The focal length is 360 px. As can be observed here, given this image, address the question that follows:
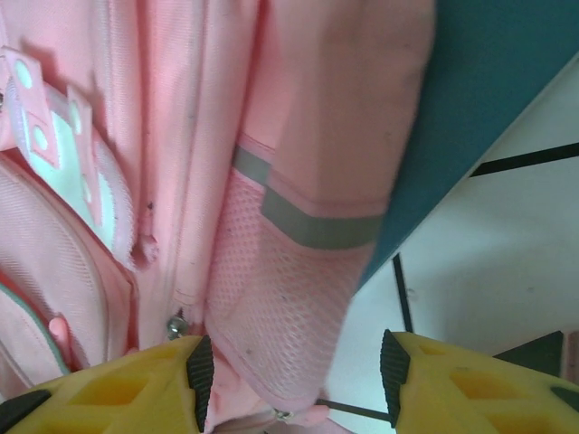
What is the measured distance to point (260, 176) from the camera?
0.338 feet

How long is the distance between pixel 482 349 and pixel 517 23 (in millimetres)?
107

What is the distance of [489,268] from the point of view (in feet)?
0.41

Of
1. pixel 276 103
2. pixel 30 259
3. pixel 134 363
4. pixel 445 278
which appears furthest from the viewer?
pixel 30 259

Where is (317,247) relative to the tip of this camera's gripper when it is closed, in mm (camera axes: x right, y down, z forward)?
(5, -27, 2)

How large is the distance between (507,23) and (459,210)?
0.06 metres

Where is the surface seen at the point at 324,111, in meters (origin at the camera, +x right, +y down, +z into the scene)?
(0.009, -0.027, 0.087)

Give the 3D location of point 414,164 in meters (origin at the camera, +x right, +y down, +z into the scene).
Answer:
(0.043, -0.019, 0.122)

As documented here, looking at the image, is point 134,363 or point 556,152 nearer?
point 134,363

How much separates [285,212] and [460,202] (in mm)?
70

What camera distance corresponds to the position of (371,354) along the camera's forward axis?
159 mm

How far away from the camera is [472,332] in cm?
13.1

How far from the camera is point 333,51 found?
0.08 meters

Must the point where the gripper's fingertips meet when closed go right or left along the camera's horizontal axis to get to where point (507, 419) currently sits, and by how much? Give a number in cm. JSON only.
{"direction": "right", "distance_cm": 3.3}

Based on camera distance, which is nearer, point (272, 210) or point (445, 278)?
point (272, 210)

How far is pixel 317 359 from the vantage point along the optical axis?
0.348 ft

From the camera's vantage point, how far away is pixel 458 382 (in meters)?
0.07

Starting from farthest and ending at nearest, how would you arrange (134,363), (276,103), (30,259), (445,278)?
(30,259) > (445,278) > (276,103) > (134,363)

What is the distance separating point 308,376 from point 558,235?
90 millimetres

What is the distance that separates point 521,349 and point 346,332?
70 mm

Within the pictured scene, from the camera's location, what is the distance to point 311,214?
92 mm

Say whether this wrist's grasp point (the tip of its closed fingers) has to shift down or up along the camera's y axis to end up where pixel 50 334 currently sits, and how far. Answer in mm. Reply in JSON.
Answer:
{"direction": "down", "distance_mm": 41}

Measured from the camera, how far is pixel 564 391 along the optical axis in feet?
0.20

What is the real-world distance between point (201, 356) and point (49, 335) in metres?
0.21

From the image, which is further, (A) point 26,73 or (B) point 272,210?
(A) point 26,73

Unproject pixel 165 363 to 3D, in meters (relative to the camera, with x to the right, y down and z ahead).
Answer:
(-0.026, 0.030, 0.074)

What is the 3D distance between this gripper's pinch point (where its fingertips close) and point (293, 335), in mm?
11
